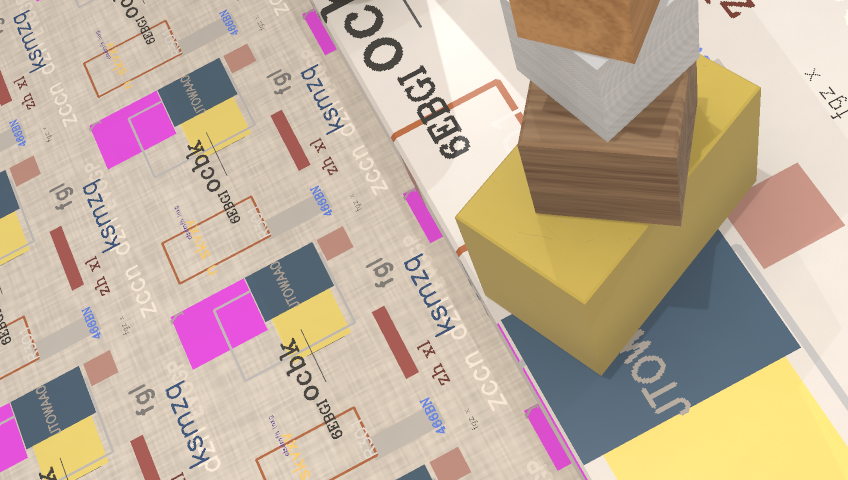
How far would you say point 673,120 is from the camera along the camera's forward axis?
422 mm

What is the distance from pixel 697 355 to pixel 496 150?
126mm

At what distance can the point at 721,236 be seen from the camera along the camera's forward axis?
1.758 ft

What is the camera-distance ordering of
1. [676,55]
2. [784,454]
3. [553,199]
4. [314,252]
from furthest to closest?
[314,252] → [784,454] → [553,199] → [676,55]

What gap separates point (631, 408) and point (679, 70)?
0.484 ft

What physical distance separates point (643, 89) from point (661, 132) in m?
0.015

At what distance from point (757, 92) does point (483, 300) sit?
0.462 feet

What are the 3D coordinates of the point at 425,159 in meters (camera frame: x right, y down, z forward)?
(0.001, -0.035, 0.579)

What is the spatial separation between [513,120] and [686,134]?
0.144m

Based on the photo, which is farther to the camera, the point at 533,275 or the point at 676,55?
the point at 533,275

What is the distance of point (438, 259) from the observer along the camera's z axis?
1259mm

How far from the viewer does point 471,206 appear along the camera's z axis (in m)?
0.481

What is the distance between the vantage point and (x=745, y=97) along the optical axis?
0.478m

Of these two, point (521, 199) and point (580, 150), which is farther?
point (521, 199)

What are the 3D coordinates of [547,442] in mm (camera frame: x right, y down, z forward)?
(108, 177, 1160)

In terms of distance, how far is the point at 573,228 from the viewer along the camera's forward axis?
46.9 cm

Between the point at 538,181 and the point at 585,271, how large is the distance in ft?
0.121

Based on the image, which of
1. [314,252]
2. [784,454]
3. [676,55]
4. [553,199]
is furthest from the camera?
[314,252]

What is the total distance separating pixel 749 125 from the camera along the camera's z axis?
494 millimetres

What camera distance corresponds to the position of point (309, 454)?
119.9 cm

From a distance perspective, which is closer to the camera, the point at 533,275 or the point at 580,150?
the point at 580,150

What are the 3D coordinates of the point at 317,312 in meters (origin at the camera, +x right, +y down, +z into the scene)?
(-0.101, 0.069, 1.260)

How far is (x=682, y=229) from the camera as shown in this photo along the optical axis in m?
0.499
